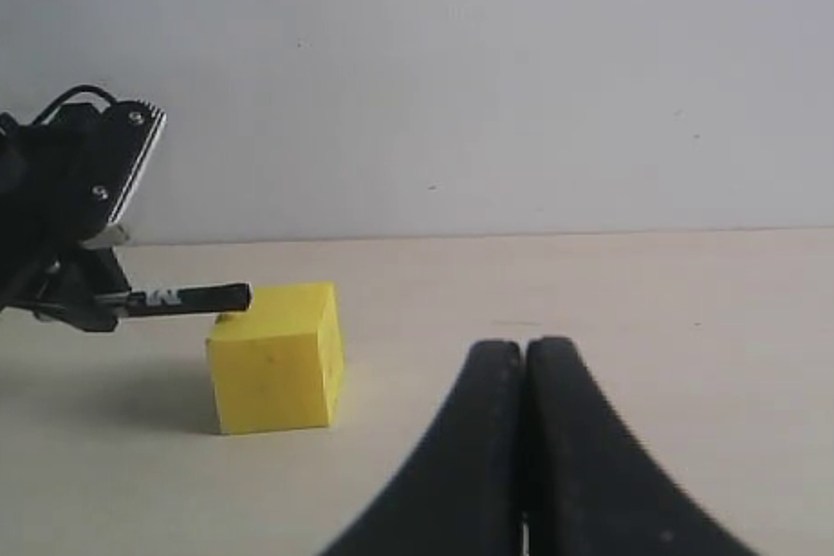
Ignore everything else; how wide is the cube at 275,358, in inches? Something like 2.8 in.
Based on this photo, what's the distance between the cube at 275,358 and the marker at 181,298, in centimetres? Around 5.8 cm, point to point.
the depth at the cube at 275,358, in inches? 17.7 in from the camera.
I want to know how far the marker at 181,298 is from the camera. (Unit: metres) 0.456 m.
